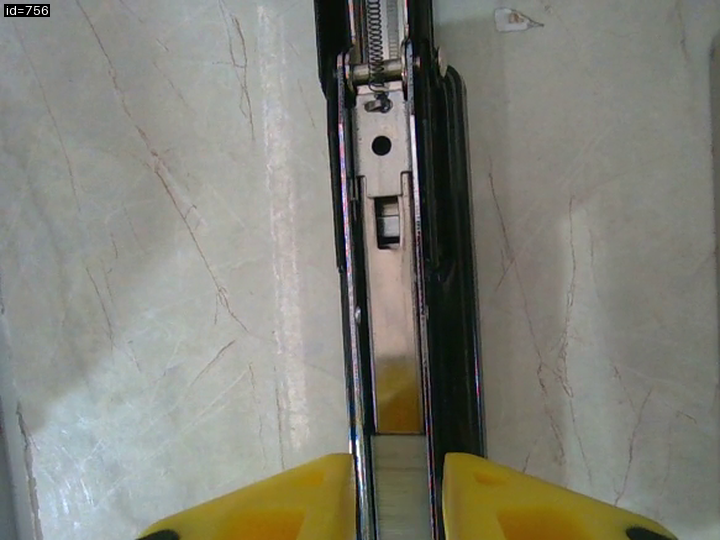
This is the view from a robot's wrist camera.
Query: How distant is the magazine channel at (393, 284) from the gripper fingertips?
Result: 3.9 cm
